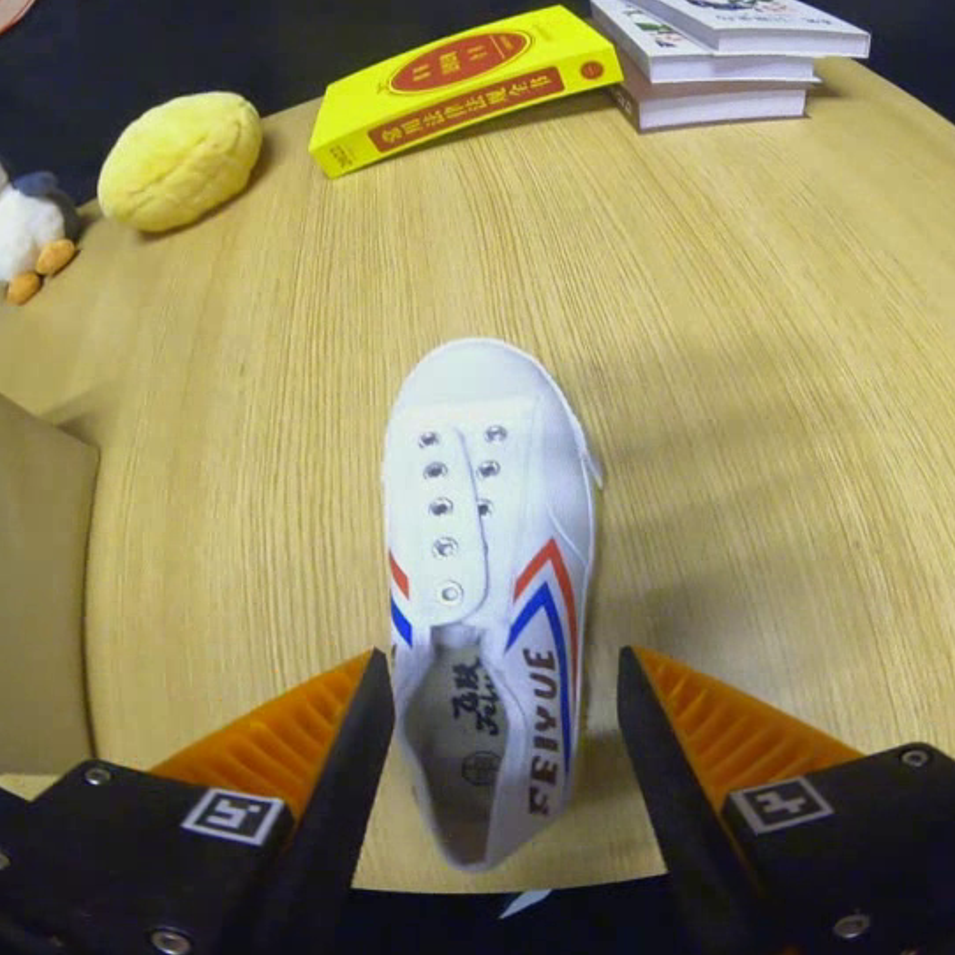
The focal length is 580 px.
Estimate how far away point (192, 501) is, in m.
0.304
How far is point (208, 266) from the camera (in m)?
0.412
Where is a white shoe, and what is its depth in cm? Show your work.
Position in the image: (490, 564)
Edge pixels: (390, 605), (587, 605)
Size in pixels = 587 - 390 = 197 px
Real size ≈ 6.8 cm
Distance from the camera = focal length × real size / size in pixels = 580 × 6.8 / 197 = 20.0 cm
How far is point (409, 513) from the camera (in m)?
0.205
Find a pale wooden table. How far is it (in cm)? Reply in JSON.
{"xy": [846, 353], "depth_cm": 26.2}
